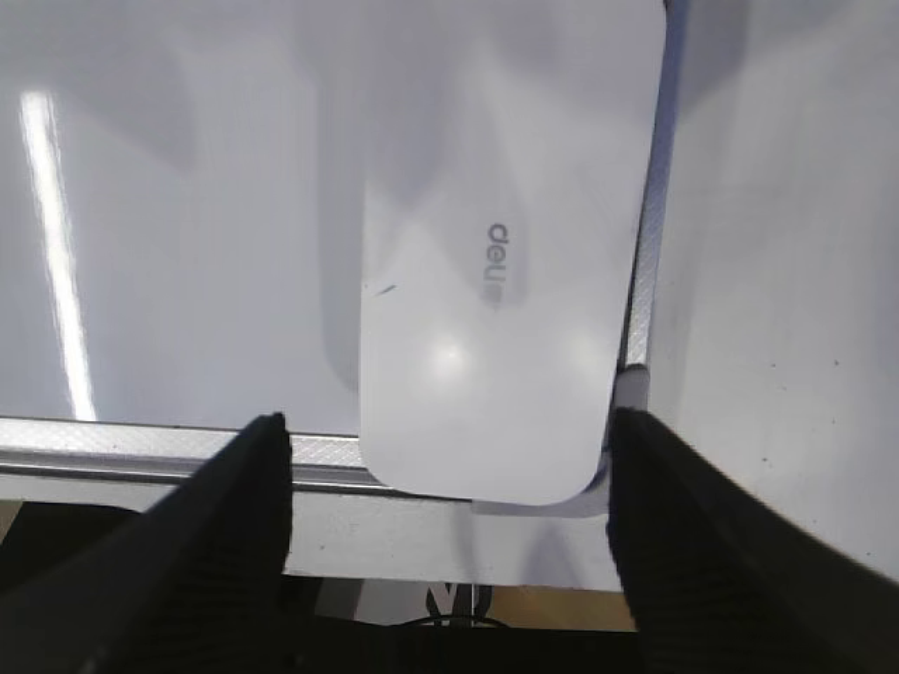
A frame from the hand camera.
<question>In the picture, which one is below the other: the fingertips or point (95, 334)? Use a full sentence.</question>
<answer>In the picture, the fingertips are below point (95, 334).</answer>
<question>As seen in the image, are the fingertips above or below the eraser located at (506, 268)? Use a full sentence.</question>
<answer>The fingertips appear below the eraser located at (506, 268) in the image.</answer>
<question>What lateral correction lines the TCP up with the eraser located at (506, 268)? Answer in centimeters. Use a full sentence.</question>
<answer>Centering the tool tip on the eraser located at (506, 268) calls for a sideways translation of 1.4cm to the right.</answer>
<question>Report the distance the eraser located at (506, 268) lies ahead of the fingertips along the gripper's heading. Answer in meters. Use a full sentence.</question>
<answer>The approach-axis offset between the TCP and the eraser located at (506, 268) is 0.044m.</answer>
